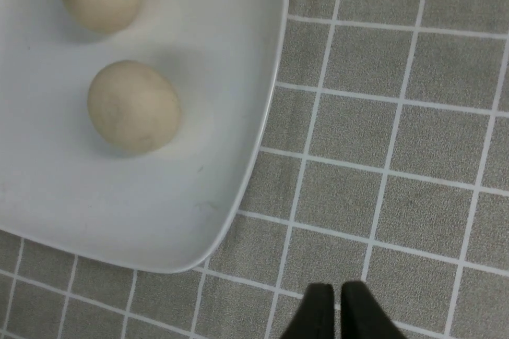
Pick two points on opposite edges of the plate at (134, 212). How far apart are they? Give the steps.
Physical span ~ 16.0 cm
Opposite edges: (129, 27), (129, 267)
Apparent span = 267 - 27 = 240 px
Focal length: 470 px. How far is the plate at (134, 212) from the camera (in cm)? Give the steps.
Distance = focal length * physical span / apparent span = 470 * 16.0 / 240 = 31.3 cm
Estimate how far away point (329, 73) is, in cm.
28.2
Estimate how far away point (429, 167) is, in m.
0.260
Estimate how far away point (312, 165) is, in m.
0.281
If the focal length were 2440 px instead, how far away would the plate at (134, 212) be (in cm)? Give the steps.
Distance = focal length * physical span / apparent span = 2440 * 16.0 / 240 = 162.7 cm
